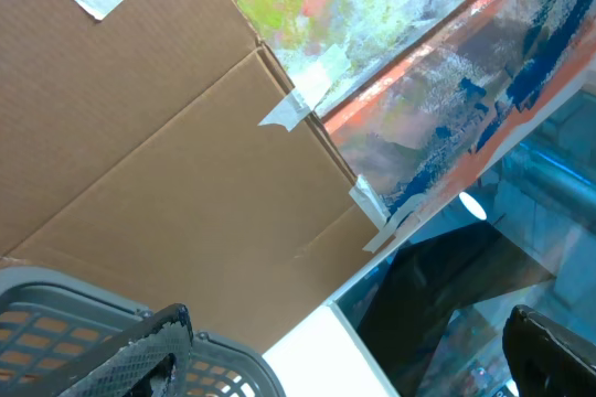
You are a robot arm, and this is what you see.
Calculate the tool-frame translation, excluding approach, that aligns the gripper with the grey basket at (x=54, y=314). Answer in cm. 29.5 cm left / 19.2 cm down.
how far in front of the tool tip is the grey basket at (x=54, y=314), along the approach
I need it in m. ~0.200 m.
